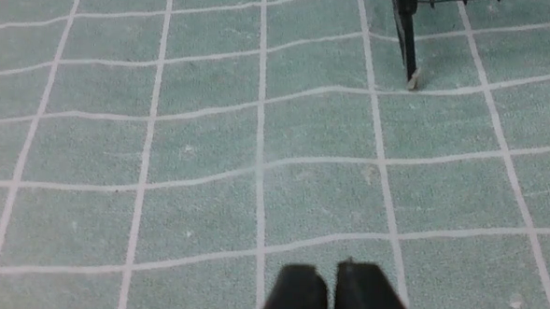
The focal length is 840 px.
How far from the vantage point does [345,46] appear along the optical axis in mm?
383

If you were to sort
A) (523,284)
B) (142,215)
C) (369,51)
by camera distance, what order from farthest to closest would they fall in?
1. (369,51)
2. (142,215)
3. (523,284)

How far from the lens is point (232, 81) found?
1.234 feet

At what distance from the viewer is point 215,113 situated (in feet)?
1.19

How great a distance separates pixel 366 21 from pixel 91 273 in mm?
176

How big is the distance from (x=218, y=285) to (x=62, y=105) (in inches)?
5.08

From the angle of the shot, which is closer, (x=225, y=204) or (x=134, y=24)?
(x=225, y=204)

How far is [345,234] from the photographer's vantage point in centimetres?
30.5

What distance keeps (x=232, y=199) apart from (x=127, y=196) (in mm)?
42

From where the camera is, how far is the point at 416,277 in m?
0.29

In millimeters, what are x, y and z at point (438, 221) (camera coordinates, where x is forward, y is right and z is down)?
(304, 59, 24)

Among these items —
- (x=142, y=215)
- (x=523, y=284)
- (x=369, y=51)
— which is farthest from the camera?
(x=369, y=51)

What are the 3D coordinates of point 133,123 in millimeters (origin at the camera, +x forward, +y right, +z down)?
(362, -60, -13)

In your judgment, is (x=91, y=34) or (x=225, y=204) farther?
(x=91, y=34)

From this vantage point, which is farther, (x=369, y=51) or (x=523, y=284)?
(x=369, y=51)

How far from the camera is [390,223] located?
306 millimetres

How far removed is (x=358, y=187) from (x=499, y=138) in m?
0.06

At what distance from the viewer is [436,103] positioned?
35.1 centimetres

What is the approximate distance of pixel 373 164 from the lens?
12.94 inches

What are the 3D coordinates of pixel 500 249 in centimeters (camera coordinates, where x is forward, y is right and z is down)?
(29.2, 7.9, 3.3)

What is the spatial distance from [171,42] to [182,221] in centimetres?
11.6

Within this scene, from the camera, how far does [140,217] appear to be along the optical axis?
32.2 cm

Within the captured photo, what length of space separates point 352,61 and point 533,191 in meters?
0.11
